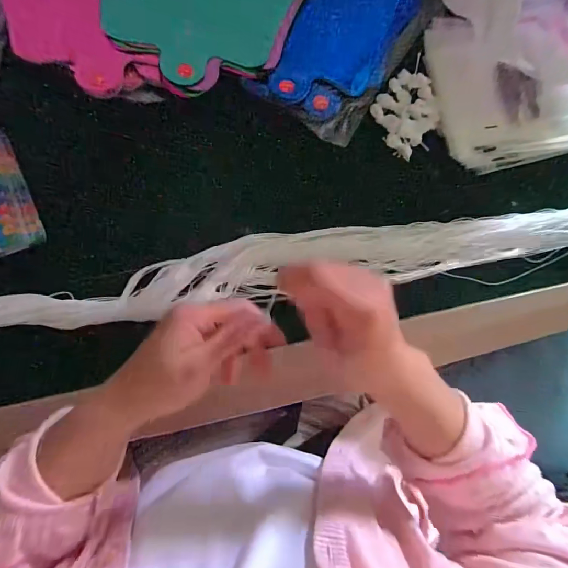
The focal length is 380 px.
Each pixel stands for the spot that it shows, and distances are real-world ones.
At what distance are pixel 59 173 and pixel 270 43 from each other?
0.25 m

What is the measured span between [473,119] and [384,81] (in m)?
0.11

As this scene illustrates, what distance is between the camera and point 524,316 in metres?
0.54

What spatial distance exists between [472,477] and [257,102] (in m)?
0.40

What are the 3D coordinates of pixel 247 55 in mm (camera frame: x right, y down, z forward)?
(-38, -236, 396)

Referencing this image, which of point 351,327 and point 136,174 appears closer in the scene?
point 351,327

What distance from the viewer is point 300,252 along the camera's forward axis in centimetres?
39.8

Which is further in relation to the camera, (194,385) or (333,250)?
(333,250)

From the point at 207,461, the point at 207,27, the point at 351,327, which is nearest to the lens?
the point at 351,327

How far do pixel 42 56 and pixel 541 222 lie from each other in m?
0.55

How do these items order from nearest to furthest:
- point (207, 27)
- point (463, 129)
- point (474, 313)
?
point (207, 27) → point (463, 129) → point (474, 313)

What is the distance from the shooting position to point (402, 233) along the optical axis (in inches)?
16.20

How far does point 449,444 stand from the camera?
28.2 centimetres

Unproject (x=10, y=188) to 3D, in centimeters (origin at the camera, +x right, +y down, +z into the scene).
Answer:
(-25.4, -8.9, 35.6)

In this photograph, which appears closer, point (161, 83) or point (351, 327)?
point (351, 327)

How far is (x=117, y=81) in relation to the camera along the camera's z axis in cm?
38.1

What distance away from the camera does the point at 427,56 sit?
44.6 cm

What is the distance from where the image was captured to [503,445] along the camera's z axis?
30.3 cm

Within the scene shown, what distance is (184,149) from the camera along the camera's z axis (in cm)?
40.8

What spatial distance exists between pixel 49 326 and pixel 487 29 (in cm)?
55.4

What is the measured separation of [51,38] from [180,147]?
0.15 metres

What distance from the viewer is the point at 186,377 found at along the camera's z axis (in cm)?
24.2

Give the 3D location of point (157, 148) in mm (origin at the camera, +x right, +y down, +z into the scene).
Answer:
(-133, -142, 400)
